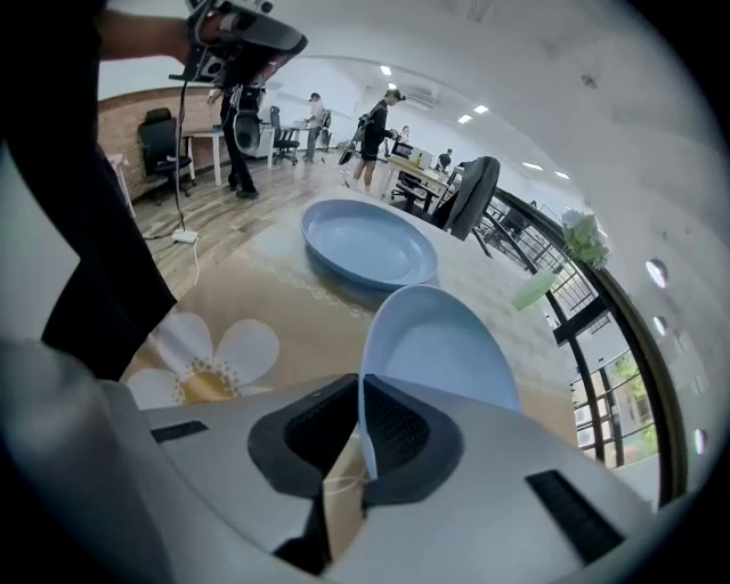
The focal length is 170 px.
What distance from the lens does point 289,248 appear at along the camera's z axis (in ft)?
0.828

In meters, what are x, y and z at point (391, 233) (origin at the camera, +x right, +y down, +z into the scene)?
(0.061, -0.125, 0.358)

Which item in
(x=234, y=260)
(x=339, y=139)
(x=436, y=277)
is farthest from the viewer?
(x=339, y=139)

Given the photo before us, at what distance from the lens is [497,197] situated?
1016 millimetres

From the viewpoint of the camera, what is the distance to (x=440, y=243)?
0.444 m

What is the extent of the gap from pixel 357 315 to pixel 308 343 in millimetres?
69

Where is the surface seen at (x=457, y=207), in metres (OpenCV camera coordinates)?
(0.648, -0.578, 1.029)

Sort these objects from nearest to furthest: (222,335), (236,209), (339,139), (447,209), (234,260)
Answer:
(222,335) → (234,260) → (447,209) → (236,209) → (339,139)

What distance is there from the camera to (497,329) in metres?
0.285

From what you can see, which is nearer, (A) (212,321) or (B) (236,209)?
(A) (212,321)

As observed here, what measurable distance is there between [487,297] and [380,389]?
37.8 cm

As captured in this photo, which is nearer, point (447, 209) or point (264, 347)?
point (264, 347)

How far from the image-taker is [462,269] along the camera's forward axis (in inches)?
15.18

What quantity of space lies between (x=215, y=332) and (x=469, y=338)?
0.278 m

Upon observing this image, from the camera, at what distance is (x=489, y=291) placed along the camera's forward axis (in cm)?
36.7

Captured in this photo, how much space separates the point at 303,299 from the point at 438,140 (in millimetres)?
6204

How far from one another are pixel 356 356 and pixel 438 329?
0.308 feet

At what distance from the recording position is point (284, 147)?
2820 mm

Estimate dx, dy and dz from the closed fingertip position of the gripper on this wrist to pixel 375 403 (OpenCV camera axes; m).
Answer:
(0.014, 0.014, -0.014)

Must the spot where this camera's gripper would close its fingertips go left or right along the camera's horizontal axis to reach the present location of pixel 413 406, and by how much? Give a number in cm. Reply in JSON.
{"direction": "right", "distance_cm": 3.1}

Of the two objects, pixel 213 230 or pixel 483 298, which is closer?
pixel 483 298

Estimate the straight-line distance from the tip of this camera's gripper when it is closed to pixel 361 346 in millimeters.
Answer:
81

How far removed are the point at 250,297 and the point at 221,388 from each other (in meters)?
0.103

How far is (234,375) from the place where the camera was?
0.414 ft

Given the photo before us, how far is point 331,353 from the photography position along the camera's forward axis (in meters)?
0.172

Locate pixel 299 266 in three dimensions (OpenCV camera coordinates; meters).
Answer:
(-0.091, -0.035, 0.235)

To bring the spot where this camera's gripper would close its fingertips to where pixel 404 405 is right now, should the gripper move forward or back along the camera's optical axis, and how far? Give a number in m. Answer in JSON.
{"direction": "back", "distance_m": 0.034}
